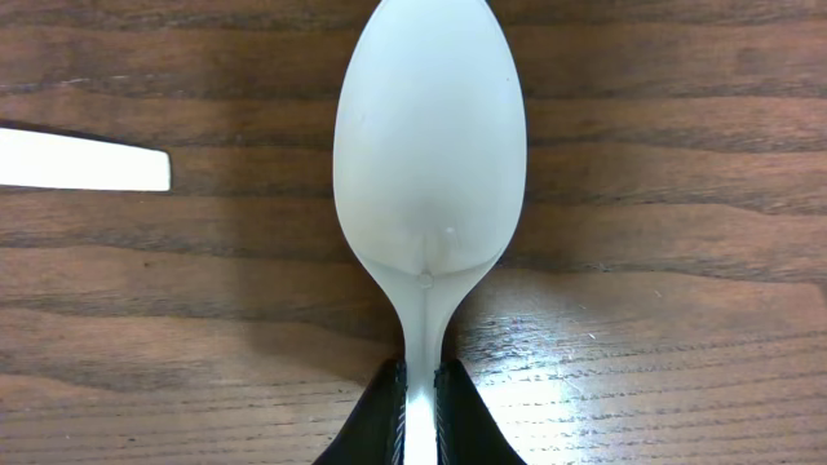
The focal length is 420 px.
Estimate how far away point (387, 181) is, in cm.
8.2
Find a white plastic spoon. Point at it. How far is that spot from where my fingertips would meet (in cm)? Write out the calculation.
Where the fingertips would meet: pixel (412, 381), depth ~ 9.5 cm
White plastic spoon: pixel (429, 150), depth ~ 8.0 cm
Forward = object depth - fingertip depth = 8.0 - 9.5 = -1.5 cm
Right of the fingertips ~ 0.3 cm
Down from the fingertips ~ -4.9 cm
Total distance = sqrt(forward**2 + right**2 + down**2) = sqrt((-1.5)**2 + 0.3**2 + (-4.9)**2) = 5.1 cm
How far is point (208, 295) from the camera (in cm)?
9.3
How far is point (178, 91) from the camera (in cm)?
8.2
